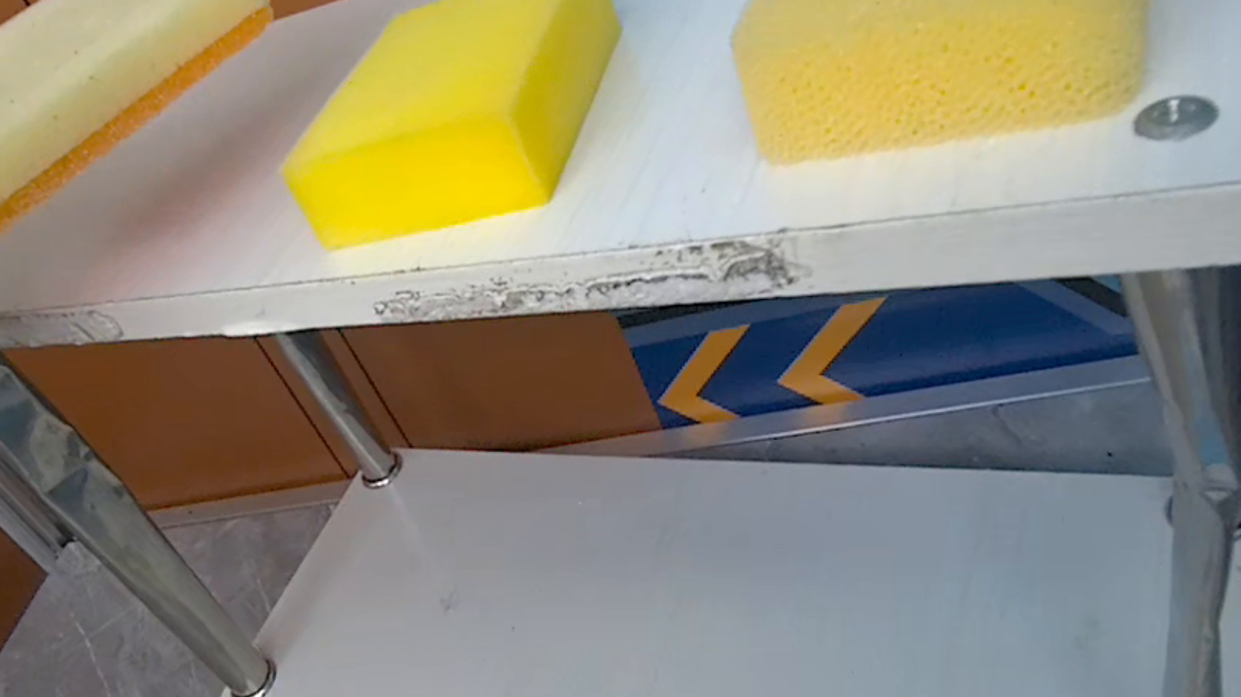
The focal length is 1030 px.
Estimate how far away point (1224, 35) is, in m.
0.185
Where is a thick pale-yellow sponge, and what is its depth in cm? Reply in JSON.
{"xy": [130, 31], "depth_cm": 32.0}
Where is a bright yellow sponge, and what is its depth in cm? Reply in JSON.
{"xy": [437, 140], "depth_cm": 25.4}
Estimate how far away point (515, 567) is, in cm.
59.6
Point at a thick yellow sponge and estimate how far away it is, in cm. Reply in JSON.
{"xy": [949, 5], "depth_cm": 18.6}
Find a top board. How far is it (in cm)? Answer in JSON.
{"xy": [172, 241], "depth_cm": 35.3}
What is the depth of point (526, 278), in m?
0.245
